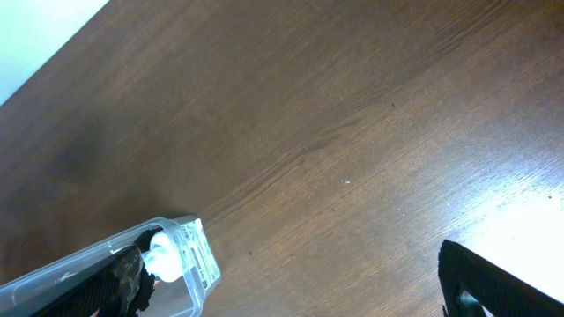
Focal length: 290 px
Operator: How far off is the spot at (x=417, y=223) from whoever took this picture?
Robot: ~385 millimeters
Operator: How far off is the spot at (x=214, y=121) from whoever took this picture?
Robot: ~444 millimeters
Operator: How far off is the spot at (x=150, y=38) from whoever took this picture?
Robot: ~469 millimeters
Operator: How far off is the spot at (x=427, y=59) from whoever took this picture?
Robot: ~388 millimeters
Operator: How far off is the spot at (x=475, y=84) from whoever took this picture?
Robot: ~376 millimeters
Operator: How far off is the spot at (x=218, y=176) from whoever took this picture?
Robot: ~440 millimeters
